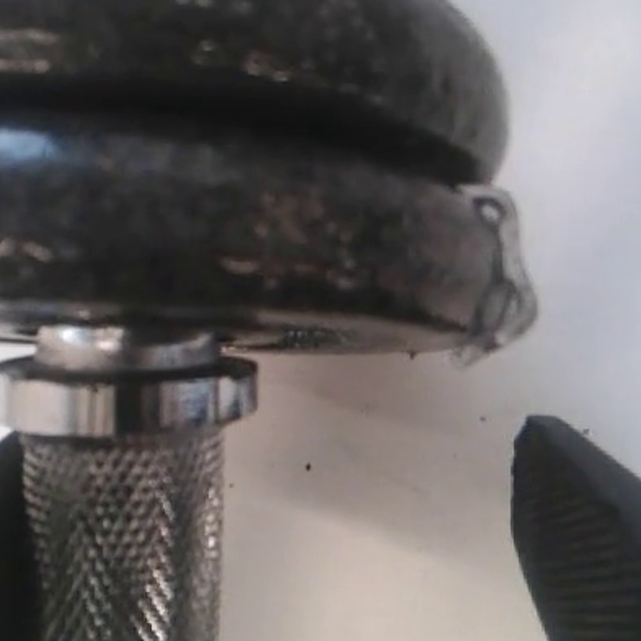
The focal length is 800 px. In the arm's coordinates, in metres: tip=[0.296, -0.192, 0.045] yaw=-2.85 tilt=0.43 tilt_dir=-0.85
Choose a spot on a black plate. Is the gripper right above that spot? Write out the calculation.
Black plate: at (119, 22)
Spot straight below the gripper: (314, 440)
Gap right in the picture ≈ -0.001 m
Gap up in the picture ≈ 0.047 m
Picture right, in the arm's axes = (cos(yaw), sin(yaw)) = (cos(-2.85), sin(-2.85)) = (-0.958, -0.287)
Picture up, in the arm's axes = (-sin(yaw), cos(yaw)) = (0.287, -0.958)
Move = gap right * picture right + gap up * picture up = -0.001 * (-0.958, -0.287) + 0.047 * (0.287, -0.958) = (0.014, -0.045) m
Goal = tip + move = (0.296, -0.192) + (0.014, -0.045) = (0.310, -0.237) m
Distance to move = sqrt(0.014^2 + (-0.045)^2) = 0.047 m
Lined up (within 0.02 m)? 0.047 >= 0.02, so no
